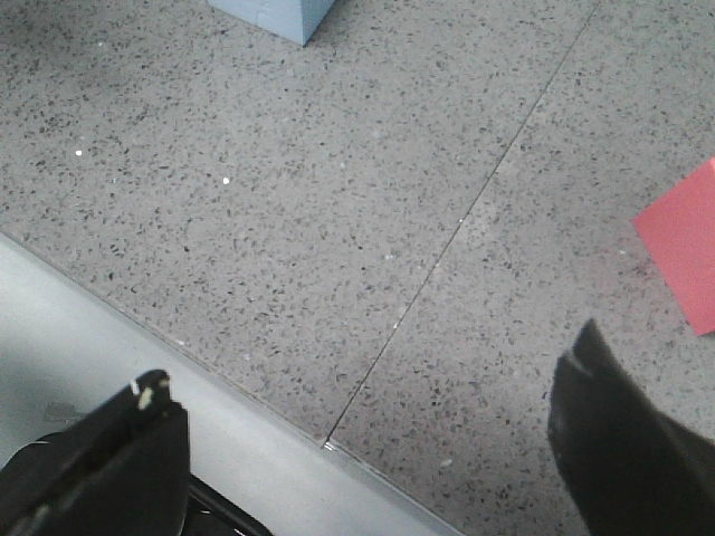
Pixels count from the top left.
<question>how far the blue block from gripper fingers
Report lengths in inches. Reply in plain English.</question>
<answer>Close to 9.0 inches.</answer>
